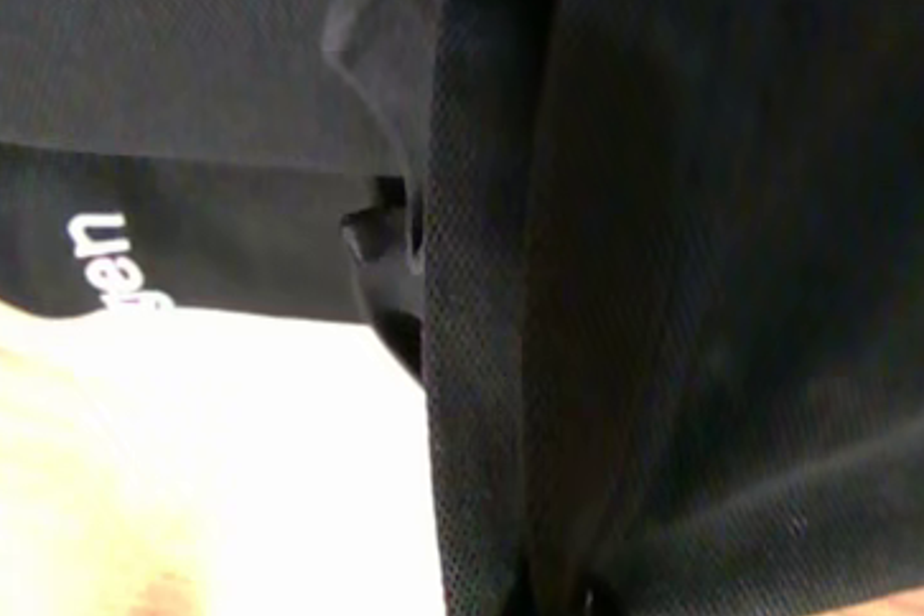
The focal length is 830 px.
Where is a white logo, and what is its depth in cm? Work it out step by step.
Location: (113, 271)
Edge pixels: (85, 214), (140, 308)
Apparent size = √((140 − 85)² + (308 − 214)²) = 109 px
Physical size ≈ 2.0 cm
Distance from the camera = focal length × physical size ÷ apparent size = 830 × 2.0 ÷ 109 = 15.2 cm
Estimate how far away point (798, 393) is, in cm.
14.1
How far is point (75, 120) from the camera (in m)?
0.122
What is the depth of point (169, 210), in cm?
14.0
